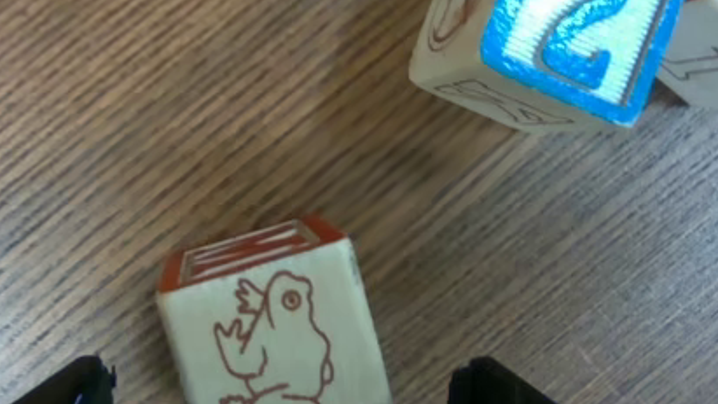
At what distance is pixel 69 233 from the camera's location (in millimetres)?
101

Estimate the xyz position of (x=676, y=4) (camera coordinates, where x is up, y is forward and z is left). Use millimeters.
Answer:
(31, 93, -49)

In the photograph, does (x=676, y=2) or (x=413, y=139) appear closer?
(x=676, y=2)

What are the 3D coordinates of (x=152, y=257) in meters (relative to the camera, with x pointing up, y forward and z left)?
(-0.011, 0.106, 0.040)

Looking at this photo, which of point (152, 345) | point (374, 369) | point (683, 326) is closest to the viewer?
point (374, 369)

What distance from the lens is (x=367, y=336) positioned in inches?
3.39

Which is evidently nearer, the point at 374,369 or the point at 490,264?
the point at 374,369

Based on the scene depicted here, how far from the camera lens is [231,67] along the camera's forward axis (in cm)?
10.6

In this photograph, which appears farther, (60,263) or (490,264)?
(490,264)

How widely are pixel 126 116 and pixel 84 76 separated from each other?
1.0cm

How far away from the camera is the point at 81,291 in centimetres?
10.3

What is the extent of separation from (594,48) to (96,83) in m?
0.085

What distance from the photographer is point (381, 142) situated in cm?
11.5

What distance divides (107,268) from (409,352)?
0.210 feet

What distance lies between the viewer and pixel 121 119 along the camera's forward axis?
0.102 meters

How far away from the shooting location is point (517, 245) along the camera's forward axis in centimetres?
12.6

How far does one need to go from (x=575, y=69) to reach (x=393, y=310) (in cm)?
5.8

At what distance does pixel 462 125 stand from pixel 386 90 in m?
0.017

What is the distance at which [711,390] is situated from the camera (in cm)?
14.2

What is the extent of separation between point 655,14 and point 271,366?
0.263 ft

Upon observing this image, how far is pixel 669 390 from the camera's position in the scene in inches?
5.50

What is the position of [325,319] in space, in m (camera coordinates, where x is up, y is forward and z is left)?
(-0.017, 0.084, 0.005)

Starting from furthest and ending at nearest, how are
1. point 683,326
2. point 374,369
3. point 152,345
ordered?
point 683,326 > point 152,345 > point 374,369
